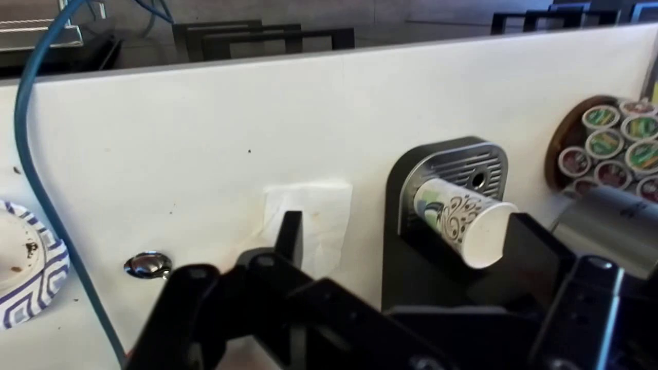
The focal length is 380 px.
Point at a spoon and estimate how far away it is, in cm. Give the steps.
Location: (148, 265)
Opposite edges: (124, 265), (171, 265)
Size in pixels = 171 − 124 = 47 px
True size ≈ 5.0 cm
Depth = focal length × true size / size in pixels = 380 × 5.0 / 47 = 40.4 cm
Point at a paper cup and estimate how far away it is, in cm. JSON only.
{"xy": [450, 214], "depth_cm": 45.8}
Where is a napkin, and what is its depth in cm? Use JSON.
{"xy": [324, 221], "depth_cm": 52.2}
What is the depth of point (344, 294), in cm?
9.2
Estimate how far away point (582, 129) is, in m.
0.635
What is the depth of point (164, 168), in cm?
40.6
